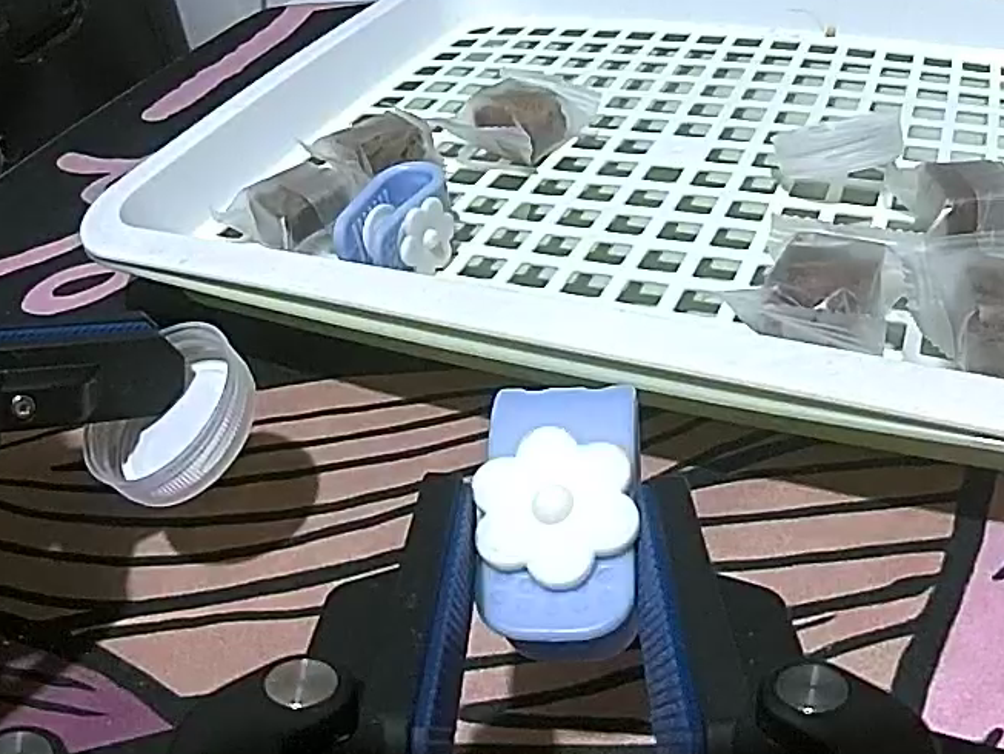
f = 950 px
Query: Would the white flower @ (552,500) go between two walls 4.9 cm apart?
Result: yes
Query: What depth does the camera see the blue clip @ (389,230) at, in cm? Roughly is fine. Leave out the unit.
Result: 25
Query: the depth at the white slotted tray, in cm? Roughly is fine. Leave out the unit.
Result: 26
